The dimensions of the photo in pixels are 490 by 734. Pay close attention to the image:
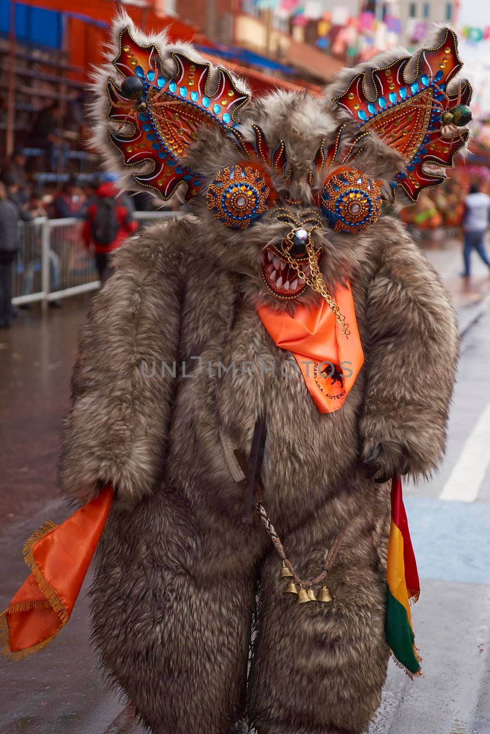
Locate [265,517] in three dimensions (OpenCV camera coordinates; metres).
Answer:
(0.06, 0.41, 2.48)

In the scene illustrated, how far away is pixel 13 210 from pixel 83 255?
9.76 ft

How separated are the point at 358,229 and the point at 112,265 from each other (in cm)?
73

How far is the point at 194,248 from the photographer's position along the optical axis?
2639 mm

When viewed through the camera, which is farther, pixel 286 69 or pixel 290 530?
pixel 286 69

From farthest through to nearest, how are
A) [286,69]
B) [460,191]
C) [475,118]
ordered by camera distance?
[460,191] → [286,69] → [475,118]

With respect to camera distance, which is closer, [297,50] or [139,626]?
[139,626]

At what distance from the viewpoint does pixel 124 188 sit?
271cm

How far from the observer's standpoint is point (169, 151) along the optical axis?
2602 mm

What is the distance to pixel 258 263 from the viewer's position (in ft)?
8.14

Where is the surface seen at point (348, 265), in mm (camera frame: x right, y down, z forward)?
(288, -281, 2529)

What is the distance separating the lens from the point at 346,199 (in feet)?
7.97

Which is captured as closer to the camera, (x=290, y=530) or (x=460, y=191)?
(x=290, y=530)

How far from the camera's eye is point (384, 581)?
2.61 metres

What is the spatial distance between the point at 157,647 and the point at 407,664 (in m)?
0.72

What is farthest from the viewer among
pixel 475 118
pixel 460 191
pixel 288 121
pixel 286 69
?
pixel 460 191

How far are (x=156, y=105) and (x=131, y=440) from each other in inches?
37.2

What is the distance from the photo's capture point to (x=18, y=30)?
49.0 ft

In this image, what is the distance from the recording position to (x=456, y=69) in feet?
8.79

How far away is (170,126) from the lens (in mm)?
2604

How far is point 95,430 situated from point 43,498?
10.2 ft

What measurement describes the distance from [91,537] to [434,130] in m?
1.56

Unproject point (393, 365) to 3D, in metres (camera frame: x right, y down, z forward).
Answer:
(0.42, 0.00, 2.55)
